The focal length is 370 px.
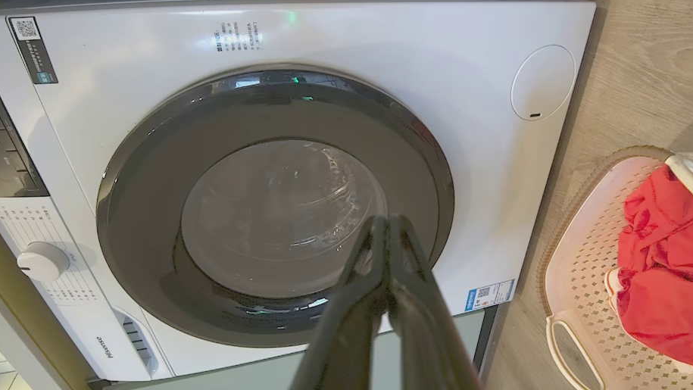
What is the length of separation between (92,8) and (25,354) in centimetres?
50.4

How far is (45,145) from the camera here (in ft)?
1.460

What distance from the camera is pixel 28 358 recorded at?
58.2cm

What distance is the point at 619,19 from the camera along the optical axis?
466 mm

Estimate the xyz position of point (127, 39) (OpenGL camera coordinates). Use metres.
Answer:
(-0.232, 0.165, -0.400)

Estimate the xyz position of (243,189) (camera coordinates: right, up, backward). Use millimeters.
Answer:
(-143, 8, -536)

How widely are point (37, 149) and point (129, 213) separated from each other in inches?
4.80

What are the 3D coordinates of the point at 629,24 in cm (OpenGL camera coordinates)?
(38.6, 23.3, -45.4)

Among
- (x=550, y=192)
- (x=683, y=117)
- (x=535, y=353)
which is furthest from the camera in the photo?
(x=535, y=353)

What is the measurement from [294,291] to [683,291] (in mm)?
536

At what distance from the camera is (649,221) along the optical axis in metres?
0.385

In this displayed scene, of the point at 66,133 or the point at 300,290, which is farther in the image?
the point at 300,290

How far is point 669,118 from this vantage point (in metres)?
0.424

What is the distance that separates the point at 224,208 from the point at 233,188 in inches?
1.44

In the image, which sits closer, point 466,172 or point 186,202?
point 186,202

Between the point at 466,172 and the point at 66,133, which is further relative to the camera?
the point at 466,172

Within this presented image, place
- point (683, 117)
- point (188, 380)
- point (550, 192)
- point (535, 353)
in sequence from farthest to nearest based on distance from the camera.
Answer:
point (535, 353) > point (188, 380) > point (550, 192) > point (683, 117)

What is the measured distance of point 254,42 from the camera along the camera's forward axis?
0.418 metres

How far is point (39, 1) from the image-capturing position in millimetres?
391

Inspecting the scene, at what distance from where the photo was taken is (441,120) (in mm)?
516

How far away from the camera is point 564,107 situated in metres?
0.550

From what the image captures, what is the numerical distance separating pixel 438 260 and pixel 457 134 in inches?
10.10

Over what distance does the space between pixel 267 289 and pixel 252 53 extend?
385mm
